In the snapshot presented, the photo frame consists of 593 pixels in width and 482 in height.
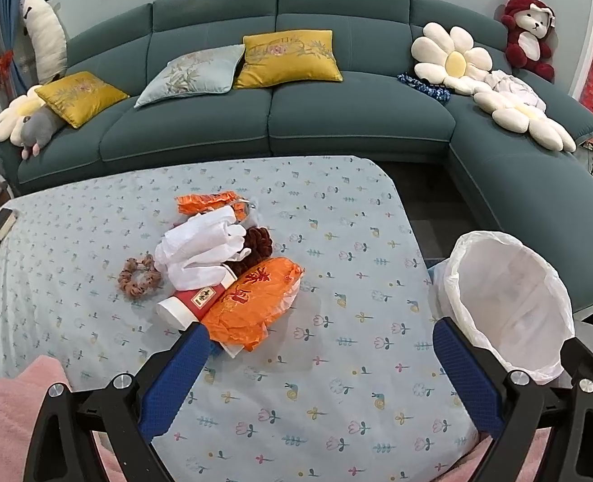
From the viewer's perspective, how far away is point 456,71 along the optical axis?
1.073m

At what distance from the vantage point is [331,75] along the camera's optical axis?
3.076 ft

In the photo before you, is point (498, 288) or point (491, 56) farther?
point (491, 56)

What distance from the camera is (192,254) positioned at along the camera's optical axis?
0.292 meters

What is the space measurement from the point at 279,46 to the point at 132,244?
0.999m

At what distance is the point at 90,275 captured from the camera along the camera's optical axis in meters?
0.375

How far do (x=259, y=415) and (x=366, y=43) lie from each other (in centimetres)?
149.1

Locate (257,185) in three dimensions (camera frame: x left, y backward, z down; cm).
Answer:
(7.4, -50.5, -10.2)

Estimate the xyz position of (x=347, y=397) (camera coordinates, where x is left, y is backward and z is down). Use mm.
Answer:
(-53, -267, 172)

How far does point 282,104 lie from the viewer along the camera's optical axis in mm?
883

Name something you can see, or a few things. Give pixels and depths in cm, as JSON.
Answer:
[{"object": "teal sofa", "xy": [273, 123], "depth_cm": 87.3}, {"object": "white bag", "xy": [506, 297], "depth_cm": 41.7}, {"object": "brown scrunchie", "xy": [138, 275], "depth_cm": 37.8}, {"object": "orange wrapper", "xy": [253, 302], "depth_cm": 28.0}, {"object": "dark red scrunchie", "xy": [257, 241], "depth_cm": 36.6}, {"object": "floral tablecloth", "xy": [318, 227], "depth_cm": 43.1}]

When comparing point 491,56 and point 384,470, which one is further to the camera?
point 491,56

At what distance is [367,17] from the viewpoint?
1.067 m

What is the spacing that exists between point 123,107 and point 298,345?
1330mm

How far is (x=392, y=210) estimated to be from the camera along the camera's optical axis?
0.453m

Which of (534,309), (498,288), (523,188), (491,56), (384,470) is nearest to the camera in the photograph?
(384,470)

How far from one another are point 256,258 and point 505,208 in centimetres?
67.7

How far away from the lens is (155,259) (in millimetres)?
297
